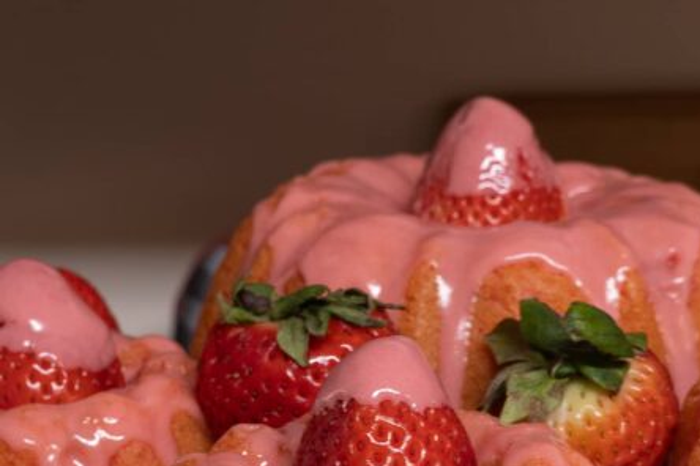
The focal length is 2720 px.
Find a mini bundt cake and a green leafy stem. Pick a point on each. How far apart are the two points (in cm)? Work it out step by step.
Mini bundt cake: at (506, 249), depth ~ 60.4 cm
Green leafy stem: at (301, 312), depth ~ 58.4 cm
Gap in the image plane ~ 4.7 cm
Depth gap = 60.4 - 58.4 = 2.0 cm
Distance = sqrt(gap in the image plane**2 + depth gap**2) = sqrt(4.7**2 + 2.0**2) = 5.1 cm
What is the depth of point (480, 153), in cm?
62.6
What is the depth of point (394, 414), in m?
0.524
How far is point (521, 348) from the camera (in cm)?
58.8
